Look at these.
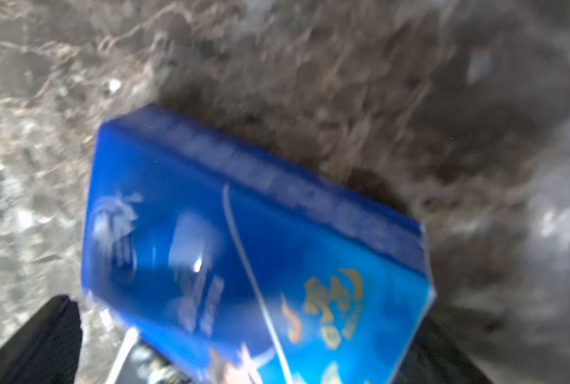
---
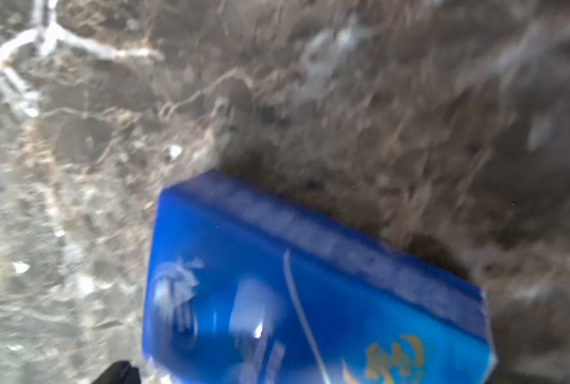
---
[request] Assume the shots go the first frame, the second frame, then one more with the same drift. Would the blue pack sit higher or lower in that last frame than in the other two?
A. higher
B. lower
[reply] B. lower
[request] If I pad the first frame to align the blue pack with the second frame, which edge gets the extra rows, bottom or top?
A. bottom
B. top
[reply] B. top
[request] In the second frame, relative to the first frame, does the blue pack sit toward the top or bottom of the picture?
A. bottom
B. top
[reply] A. bottom
